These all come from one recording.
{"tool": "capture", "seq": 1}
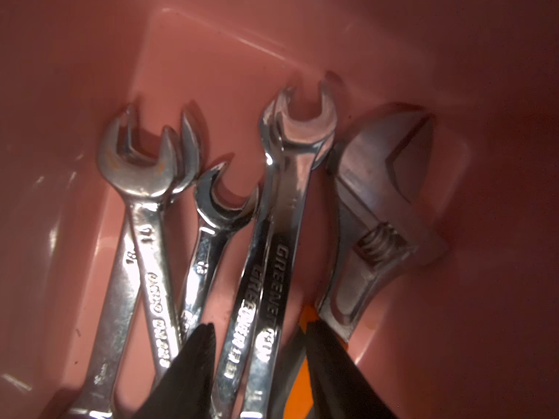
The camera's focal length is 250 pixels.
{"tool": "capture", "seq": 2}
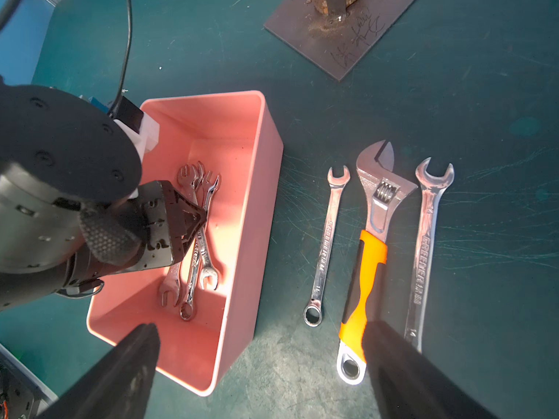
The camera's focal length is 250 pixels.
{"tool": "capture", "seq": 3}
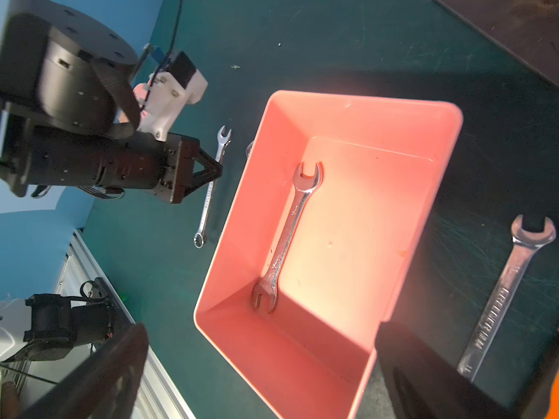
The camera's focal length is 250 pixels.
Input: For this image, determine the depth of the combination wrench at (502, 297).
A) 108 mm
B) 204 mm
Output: B)
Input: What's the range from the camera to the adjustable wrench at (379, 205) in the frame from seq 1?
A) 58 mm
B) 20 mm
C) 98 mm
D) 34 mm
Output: C)
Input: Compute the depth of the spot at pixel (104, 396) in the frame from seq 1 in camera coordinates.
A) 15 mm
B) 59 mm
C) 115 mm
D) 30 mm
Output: C)
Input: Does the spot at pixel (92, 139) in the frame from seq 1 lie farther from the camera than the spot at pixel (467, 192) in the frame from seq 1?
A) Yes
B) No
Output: B)
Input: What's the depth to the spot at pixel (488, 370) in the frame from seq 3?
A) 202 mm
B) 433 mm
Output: A)
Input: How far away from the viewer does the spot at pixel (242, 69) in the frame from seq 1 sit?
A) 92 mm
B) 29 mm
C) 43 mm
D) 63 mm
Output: A)
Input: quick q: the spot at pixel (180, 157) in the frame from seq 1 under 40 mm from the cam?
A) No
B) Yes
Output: A)
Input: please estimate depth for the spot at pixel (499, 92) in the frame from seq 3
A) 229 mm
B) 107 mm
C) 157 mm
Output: A)
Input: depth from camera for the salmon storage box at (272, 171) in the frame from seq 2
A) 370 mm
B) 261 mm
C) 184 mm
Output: B)
